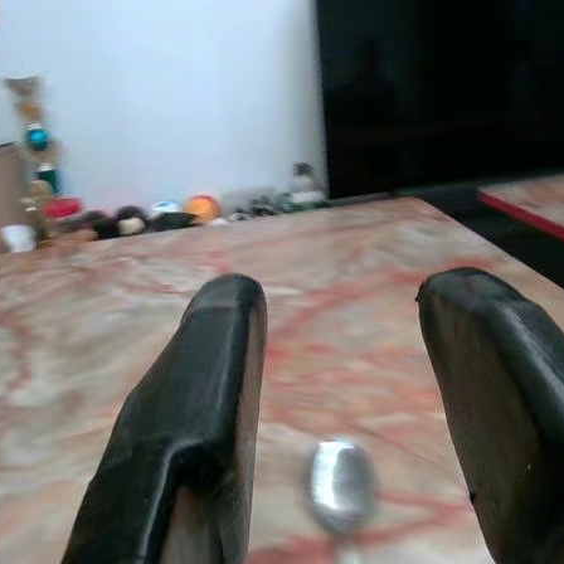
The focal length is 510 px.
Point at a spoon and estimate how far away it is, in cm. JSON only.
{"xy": [341, 484], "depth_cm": 31.0}
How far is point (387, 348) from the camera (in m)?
0.468
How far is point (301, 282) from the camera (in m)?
0.647
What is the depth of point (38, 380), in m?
0.482
